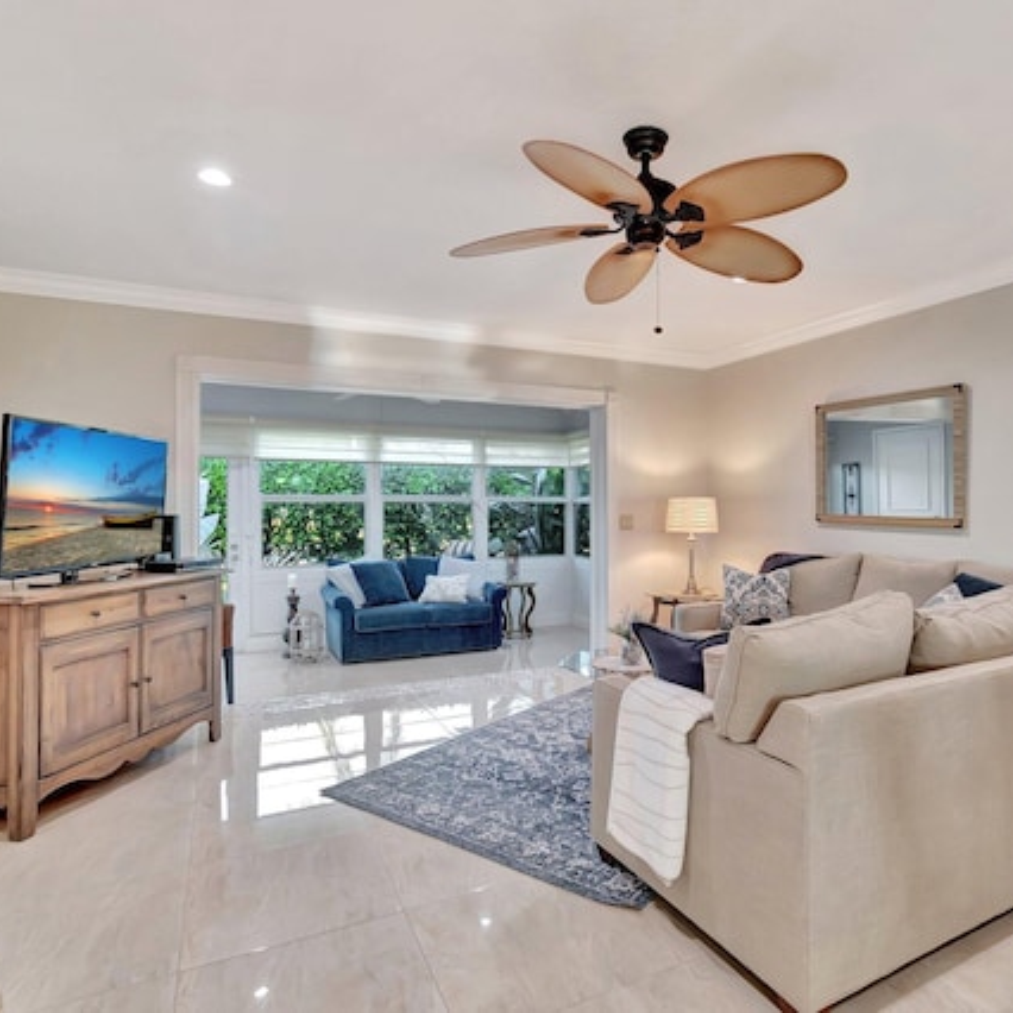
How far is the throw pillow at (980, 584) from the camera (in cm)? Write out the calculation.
Opposite edges: (955, 575), (1002, 588)
Physical size: about 23.9 cm
Apparent size = sqrt((1002 - 955)^2 + (588 - 575)^2) = 49 px
Focal length: about 710 px
Depth = focal length * physical size / apparent size = 710 * 23.9 / 49 = 346.3 cm
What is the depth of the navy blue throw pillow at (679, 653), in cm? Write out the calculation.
Opposite edges: (630, 626), (728, 638)
Physical size: about 30.5 cm
Apparent size = sqrt((728 - 630)^2 + (638 - 626)^2) = 99 px
Depth = focal length * physical size / apparent size = 710 * 30.5 / 99 = 218.7 cm
